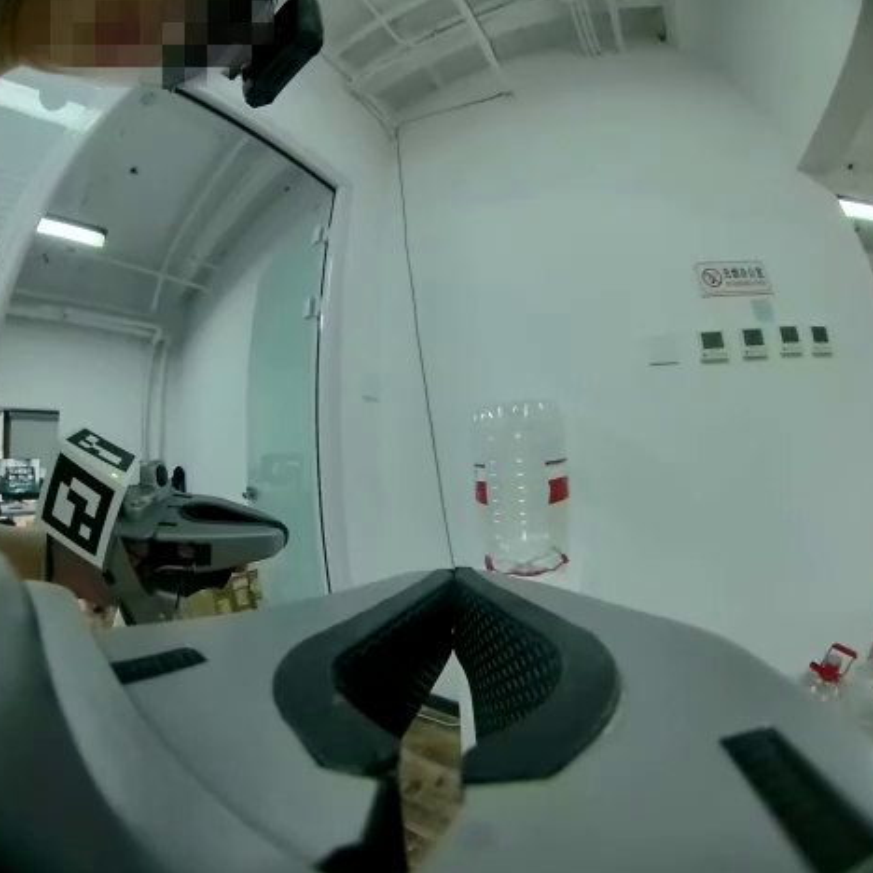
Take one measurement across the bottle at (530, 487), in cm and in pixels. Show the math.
Real span ≈ 23.2 cm
Endpoints: (474, 490), (569, 486)
Apparent span = √((569 − 474)² + (490 − 486)²) = 95 px
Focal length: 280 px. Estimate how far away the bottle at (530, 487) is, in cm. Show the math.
Distance from the camera = focal length × real span ÷ apparent span = 280 × 23.2 ÷ 95 = 68.4 cm
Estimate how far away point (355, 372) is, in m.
1.006
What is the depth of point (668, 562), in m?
0.665
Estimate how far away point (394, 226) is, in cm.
112.9
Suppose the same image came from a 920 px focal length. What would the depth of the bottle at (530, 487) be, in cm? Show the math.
Distance from the camera = focal length × real span ÷ apparent span = 920 × 23.2 ÷ 95 = 224.7 cm
